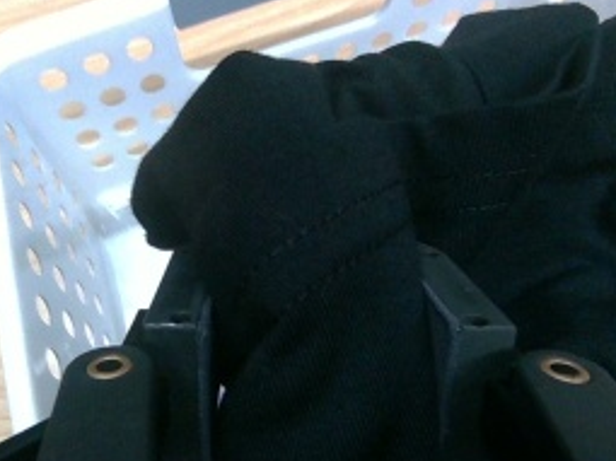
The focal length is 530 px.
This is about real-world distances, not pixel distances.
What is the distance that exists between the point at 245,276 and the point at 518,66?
7.0 cm

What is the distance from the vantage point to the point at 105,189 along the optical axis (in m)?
0.22

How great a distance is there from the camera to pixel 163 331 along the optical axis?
0.225 ft

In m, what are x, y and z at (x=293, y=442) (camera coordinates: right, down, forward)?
(-0.002, 0.027, 0.065)

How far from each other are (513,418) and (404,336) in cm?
1.6

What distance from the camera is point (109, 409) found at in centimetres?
5.8

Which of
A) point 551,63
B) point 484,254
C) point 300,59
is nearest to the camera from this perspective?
point 551,63

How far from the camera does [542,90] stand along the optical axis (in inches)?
4.19

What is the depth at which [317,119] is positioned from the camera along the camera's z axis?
0.268ft

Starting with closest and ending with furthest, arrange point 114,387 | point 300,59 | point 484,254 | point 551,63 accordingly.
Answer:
point 114,387 < point 551,63 < point 484,254 < point 300,59

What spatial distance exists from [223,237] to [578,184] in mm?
85

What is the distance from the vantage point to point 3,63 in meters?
0.15

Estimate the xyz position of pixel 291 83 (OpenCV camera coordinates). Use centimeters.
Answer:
(-0.3, -2.4, 8.7)

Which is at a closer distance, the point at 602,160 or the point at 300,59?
the point at 602,160

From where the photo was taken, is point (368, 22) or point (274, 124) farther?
point (368, 22)

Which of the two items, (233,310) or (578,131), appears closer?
(233,310)

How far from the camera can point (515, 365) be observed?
7.0 centimetres

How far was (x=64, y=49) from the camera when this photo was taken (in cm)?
15.8

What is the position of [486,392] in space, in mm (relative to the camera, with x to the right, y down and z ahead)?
(23, 21, 72)

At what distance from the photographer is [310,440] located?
6.6cm

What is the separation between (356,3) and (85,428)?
26.1cm

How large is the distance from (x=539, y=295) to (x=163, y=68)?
0.451ft

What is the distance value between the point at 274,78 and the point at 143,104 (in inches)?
4.65
